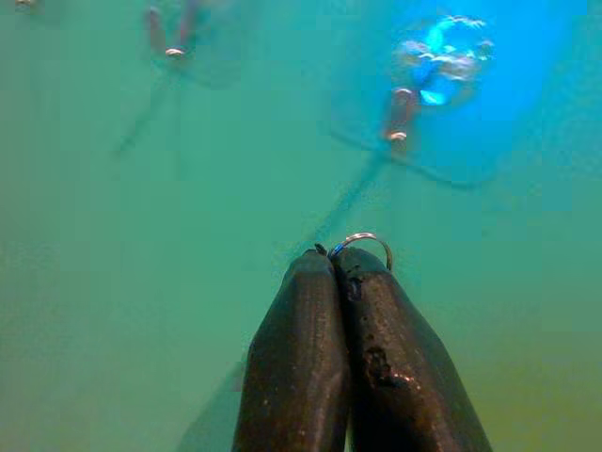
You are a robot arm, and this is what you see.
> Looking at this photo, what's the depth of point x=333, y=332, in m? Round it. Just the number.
0.07
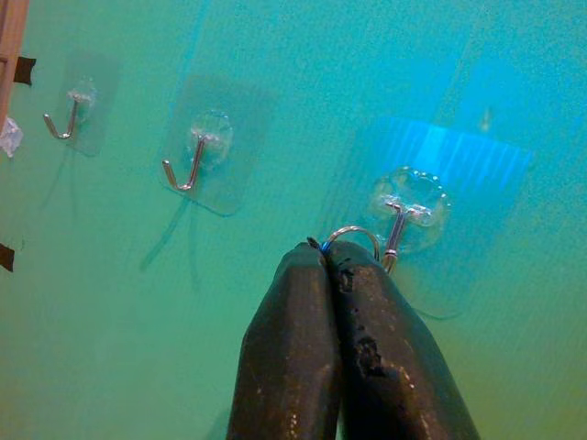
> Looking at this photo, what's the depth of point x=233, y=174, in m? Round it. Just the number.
0.19
